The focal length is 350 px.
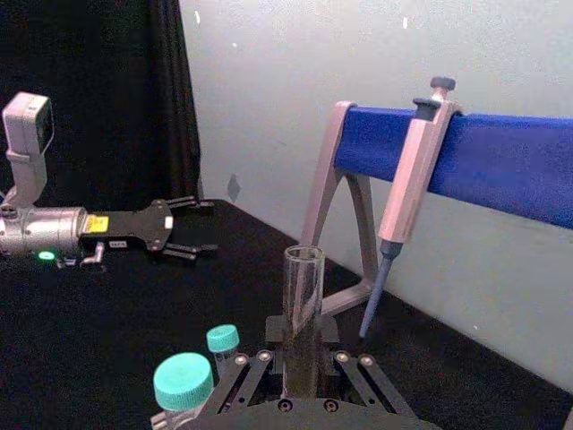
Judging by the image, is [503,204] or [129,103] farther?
[129,103]

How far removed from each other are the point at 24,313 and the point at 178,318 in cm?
21.3

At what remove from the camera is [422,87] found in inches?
16.63

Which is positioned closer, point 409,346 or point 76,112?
point 409,346

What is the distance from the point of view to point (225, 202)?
0.925 metres

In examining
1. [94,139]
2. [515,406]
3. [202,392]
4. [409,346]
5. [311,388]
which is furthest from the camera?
[94,139]

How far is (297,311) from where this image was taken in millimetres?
138

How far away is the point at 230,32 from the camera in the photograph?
748 mm

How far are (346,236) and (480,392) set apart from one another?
291mm

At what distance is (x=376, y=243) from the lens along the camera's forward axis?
52.3 cm

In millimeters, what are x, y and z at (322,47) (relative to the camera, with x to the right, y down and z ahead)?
(59, -259, 542)

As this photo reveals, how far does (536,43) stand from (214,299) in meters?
0.470

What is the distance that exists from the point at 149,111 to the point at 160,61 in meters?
0.134

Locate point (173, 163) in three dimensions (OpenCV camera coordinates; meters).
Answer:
(-0.316, -0.147, 0.999)

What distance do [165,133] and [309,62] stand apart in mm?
553

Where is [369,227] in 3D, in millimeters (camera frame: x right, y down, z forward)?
(112, 16, 468)

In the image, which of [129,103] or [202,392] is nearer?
[202,392]

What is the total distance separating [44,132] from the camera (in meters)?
0.316

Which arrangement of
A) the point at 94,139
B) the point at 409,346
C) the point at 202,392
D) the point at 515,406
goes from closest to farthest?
the point at 202,392, the point at 515,406, the point at 409,346, the point at 94,139

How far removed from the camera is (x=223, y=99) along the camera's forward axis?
84.1 centimetres

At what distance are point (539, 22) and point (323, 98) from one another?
0.301 m

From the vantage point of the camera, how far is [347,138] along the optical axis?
14.99 inches

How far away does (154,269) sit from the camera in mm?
590
